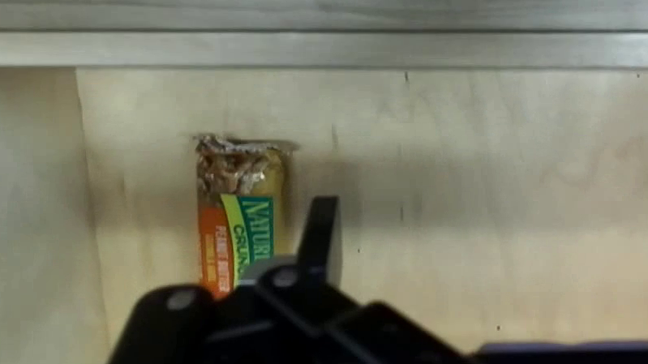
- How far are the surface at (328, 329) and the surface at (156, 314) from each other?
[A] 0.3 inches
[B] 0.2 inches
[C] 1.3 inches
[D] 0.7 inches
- C
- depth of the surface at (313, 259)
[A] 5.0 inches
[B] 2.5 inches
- A
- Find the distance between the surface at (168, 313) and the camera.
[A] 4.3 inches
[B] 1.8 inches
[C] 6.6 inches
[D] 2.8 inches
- A
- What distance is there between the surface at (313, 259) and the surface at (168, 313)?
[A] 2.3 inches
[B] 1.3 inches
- B
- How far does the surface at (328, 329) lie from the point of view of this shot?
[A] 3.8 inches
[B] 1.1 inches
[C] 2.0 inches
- A
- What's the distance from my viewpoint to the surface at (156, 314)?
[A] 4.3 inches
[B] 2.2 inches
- A
